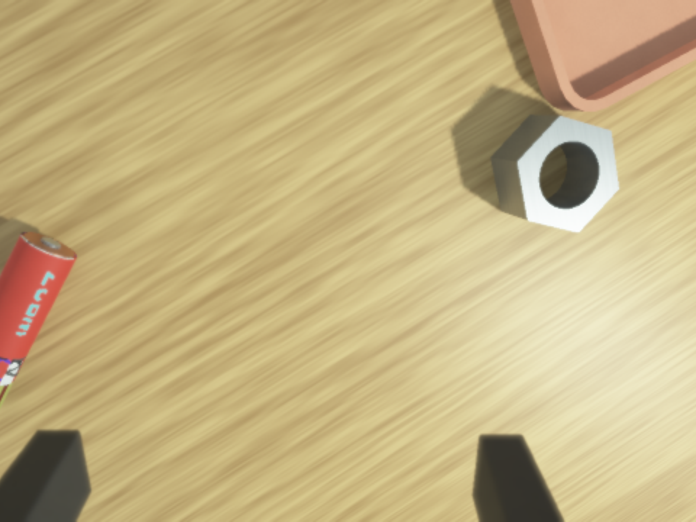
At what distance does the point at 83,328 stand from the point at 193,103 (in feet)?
0.287

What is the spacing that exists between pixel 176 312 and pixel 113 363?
2.9 centimetres

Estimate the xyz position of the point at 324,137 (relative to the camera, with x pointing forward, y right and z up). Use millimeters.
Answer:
(225, -9, 45)

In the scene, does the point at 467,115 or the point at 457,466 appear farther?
the point at 457,466

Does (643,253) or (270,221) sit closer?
(270,221)

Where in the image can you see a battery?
(5, 331)

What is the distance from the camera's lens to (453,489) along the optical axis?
0.276 m

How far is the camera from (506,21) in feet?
0.762

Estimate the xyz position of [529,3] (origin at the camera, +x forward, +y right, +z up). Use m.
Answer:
(0.221, 0.063, 0.090)

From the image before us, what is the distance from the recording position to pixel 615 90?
0.236 meters

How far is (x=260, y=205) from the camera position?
0.736ft

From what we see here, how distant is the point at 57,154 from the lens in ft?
0.665

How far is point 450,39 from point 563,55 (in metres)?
0.045

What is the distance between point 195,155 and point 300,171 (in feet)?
0.123

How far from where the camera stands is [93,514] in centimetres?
23.5

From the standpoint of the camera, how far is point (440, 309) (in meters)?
0.253

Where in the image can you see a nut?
(579, 180)

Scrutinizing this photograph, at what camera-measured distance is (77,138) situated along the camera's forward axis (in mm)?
203
